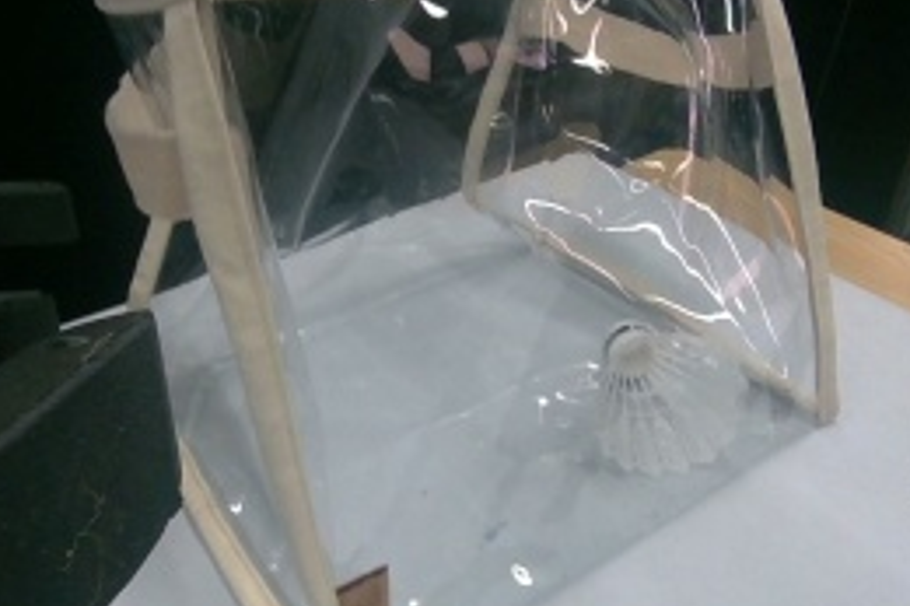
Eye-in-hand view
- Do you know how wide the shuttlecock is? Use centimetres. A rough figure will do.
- approximately 6 centimetres
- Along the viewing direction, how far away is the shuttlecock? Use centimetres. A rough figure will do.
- approximately 35 centimetres
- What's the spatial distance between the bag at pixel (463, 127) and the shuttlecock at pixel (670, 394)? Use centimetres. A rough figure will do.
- approximately 17 centimetres
